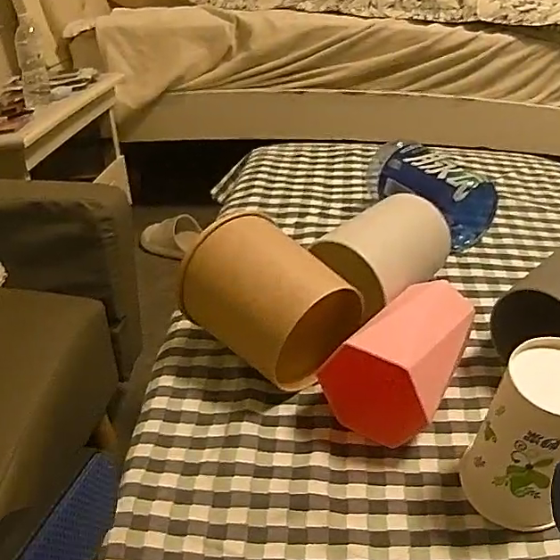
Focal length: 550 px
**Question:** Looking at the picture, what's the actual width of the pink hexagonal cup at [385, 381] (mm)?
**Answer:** Roughly 56 mm.

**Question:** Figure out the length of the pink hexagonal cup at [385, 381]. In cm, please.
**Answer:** Roughly 10.7 cm.

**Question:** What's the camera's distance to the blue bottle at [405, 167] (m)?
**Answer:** Roughly 0.467 m.

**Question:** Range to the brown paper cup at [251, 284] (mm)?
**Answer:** Roughly 306 mm.

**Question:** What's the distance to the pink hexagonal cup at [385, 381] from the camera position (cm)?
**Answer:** Roughly 27.7 cm.

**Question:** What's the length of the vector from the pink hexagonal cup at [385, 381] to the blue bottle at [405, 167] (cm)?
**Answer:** Roughly 24.9 cm.

